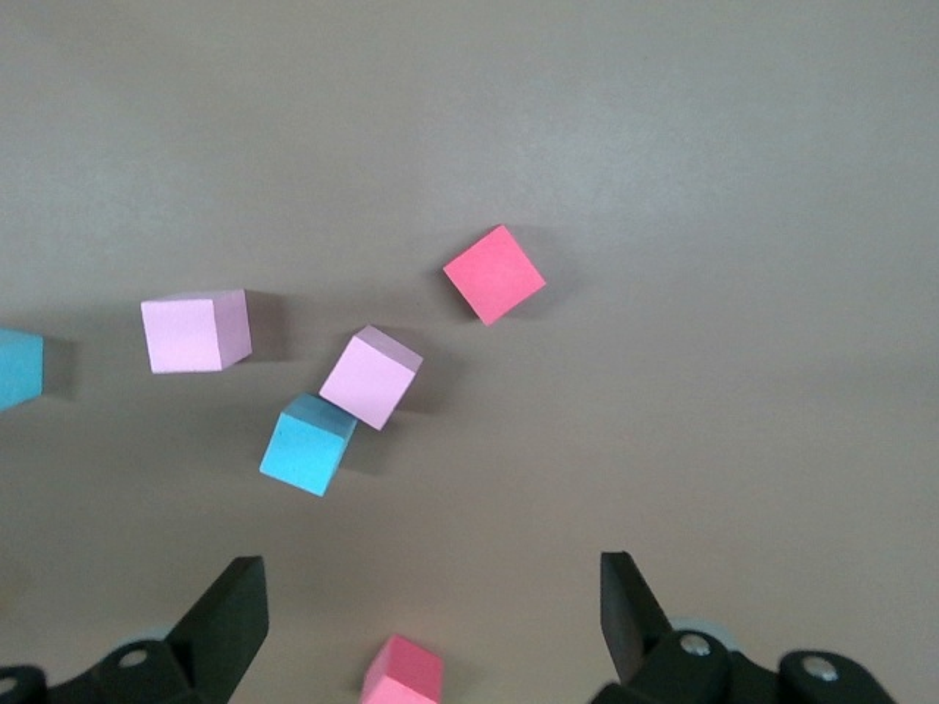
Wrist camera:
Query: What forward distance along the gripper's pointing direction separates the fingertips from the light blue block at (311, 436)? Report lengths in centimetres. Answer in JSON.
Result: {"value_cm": 31.6}
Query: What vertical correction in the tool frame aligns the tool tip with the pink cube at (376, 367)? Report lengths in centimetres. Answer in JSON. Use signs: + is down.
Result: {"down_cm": -1.4}
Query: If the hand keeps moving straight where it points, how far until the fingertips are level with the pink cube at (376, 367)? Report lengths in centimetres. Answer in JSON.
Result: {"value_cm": 30.8}
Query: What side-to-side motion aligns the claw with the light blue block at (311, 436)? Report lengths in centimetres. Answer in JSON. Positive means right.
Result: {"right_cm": -12.3}
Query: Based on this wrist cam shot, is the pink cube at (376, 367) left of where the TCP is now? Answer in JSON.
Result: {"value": true}
